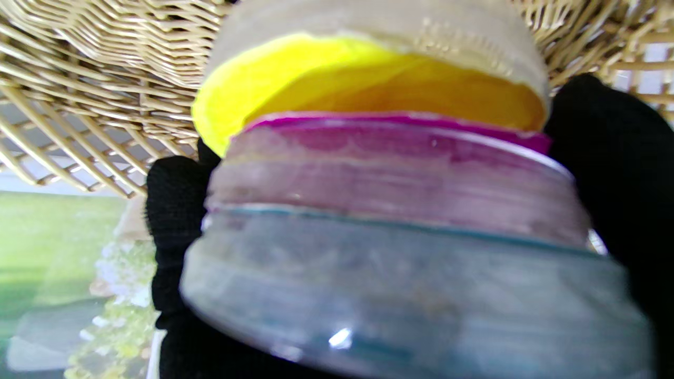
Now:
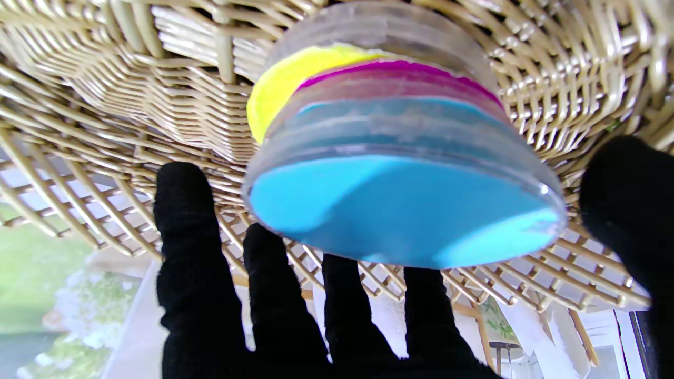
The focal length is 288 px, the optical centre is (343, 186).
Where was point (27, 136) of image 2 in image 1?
[37, 93]
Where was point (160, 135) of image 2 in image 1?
[159, 81]
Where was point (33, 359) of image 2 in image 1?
[91, 322]
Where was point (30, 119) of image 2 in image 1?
[36, 76]
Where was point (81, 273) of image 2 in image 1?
[113, 244]
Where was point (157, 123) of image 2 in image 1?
[154, 68]
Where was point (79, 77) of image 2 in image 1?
[71, 26]
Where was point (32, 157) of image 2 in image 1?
[47, 115]
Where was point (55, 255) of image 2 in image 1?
[84, 232]
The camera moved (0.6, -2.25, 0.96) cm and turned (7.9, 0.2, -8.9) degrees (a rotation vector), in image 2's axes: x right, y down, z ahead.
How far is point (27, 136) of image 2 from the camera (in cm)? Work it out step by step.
In image 1: (37, 93)
Lens distortion: too large to triangulate
Depth by eye ~ 12.1 cm
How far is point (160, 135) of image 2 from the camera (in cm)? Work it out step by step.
In image 1: (159, 81)
Lens distortion: small
Corrected for the turn = (159, 81) rotated by (-7.9, -0.2, 8.9) degrees = (181, 98)
Parallax in y = 98 - 135 = -37 px
Pixels from centre = 98 - 186 = -88 px
Depth = (focal length * move down - pixels from centre * move ahead) / parallax = (288 * (-2.25) - (-88) * 0.96) / (-37) = (-648 - (-84.48)) / (-37) = -563.52 / (-37) = 15.2 cm
